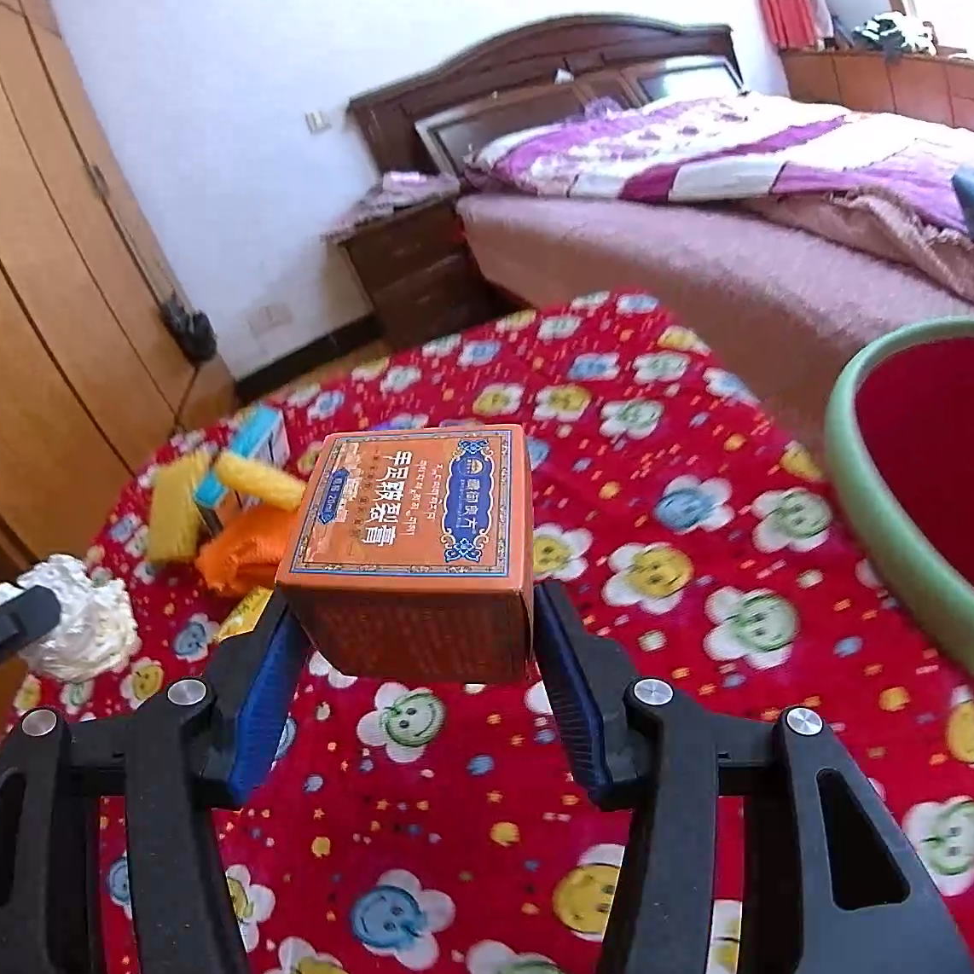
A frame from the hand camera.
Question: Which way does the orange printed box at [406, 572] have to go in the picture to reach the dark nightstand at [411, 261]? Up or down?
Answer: up

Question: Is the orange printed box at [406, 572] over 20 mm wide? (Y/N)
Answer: Y

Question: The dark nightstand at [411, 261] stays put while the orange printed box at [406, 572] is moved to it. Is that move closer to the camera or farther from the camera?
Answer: farther

